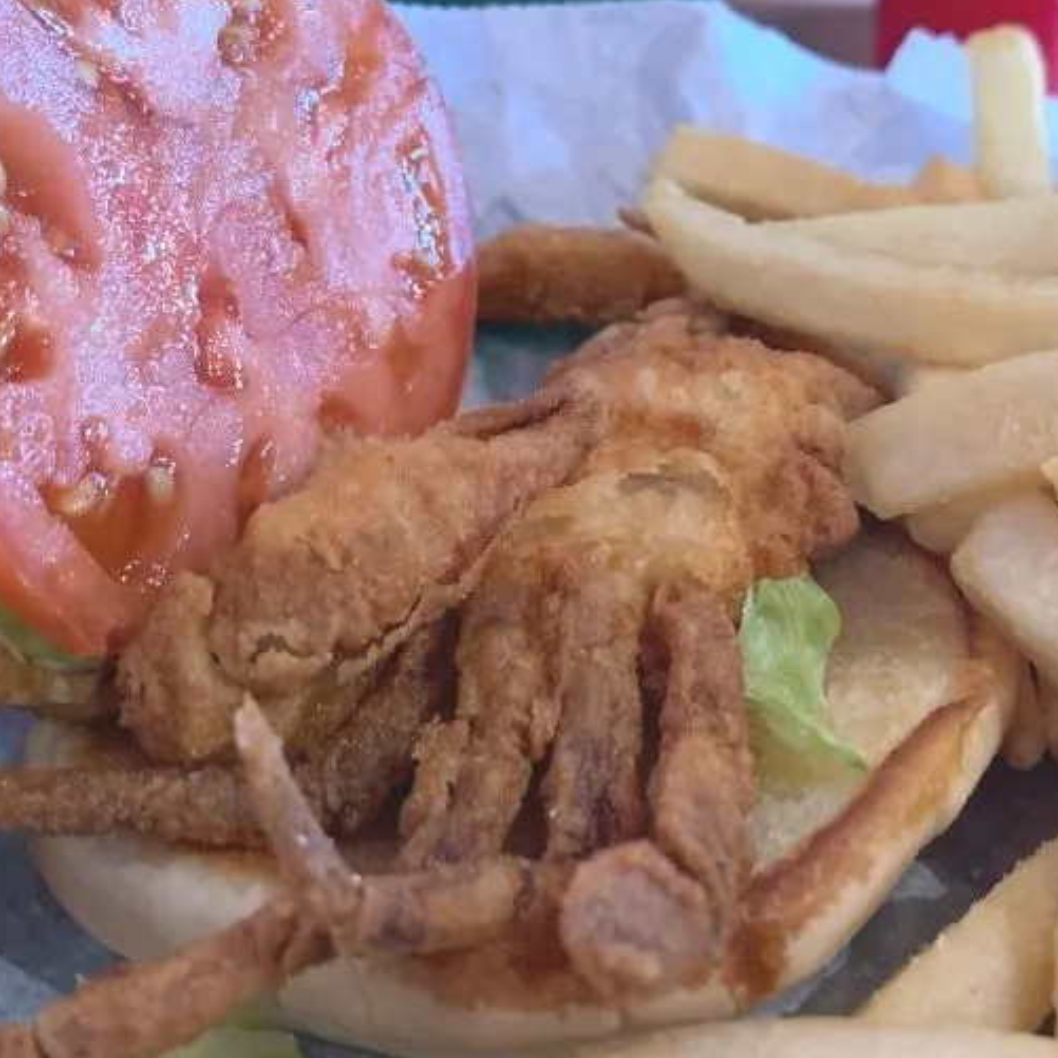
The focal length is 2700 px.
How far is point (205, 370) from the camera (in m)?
0.325
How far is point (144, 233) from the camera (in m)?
0.323
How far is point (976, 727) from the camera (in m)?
0.320
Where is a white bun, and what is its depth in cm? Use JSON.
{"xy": [799, 826], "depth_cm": 31.1}
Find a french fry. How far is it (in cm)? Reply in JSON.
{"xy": [890, 290], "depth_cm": 34.9}
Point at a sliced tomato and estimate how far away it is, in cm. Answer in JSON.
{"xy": [138, 220], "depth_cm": 32.3}
